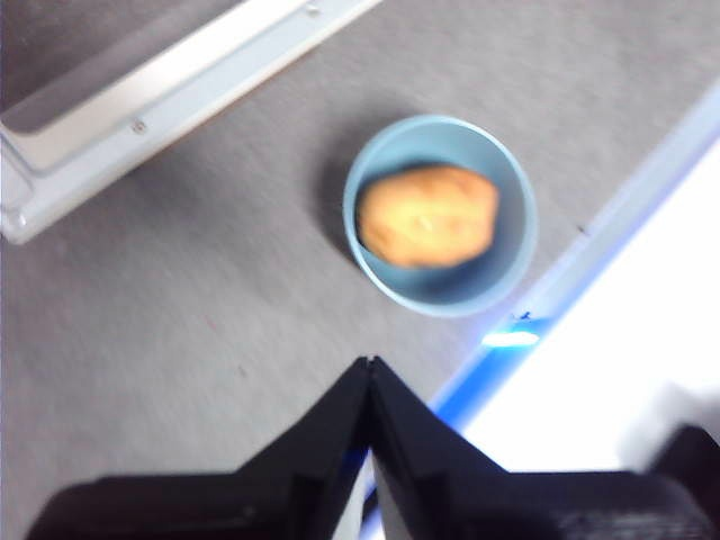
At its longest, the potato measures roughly 3 inches.
